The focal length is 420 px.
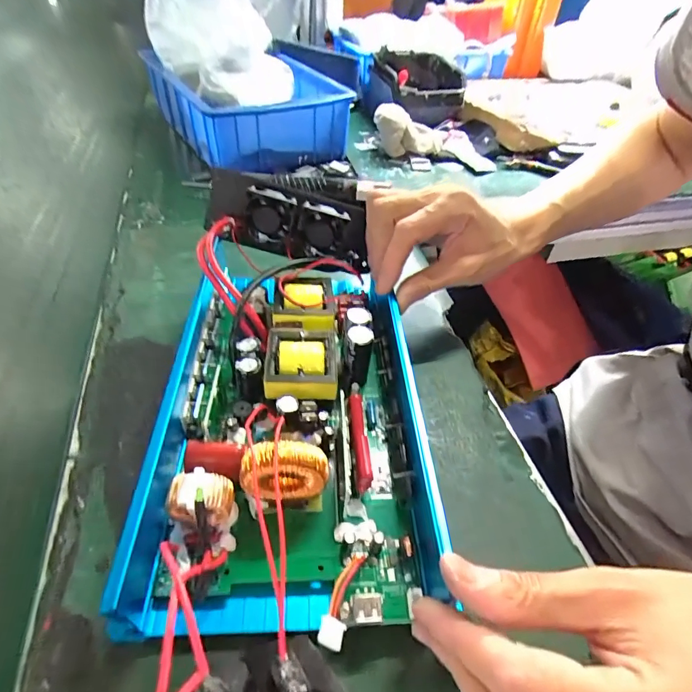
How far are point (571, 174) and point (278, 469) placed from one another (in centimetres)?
58.0

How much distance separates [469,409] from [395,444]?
8.1cm

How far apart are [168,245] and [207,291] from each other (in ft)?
0.48

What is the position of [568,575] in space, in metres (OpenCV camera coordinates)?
(0.088, 0.091, 0.167)

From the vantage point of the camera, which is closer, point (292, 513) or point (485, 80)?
point (292, 513)

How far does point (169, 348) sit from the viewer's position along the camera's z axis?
0.33m

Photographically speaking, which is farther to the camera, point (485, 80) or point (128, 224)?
point (485, 80)

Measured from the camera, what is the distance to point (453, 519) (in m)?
0.25

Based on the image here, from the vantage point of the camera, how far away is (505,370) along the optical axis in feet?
3.74

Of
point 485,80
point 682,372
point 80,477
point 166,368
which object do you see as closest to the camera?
point 80,477

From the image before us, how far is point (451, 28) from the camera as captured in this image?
2.324 feet

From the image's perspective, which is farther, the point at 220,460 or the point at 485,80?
the point at 485,80

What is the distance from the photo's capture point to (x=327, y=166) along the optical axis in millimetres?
556

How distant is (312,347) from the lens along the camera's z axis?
10.46 inches

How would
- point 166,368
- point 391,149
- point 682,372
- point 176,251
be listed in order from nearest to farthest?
point 166,368
point 682,372
point 176,251
point 391,149

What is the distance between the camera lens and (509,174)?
577mm

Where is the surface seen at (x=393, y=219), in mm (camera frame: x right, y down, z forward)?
(33, -89, 297)

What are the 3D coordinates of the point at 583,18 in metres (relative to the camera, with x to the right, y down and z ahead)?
(0.426, -0.588, 0.760)

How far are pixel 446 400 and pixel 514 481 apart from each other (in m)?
0.07

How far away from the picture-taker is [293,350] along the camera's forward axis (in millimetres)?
262

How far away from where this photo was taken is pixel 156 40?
524 millimetres

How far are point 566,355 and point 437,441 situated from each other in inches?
35.37
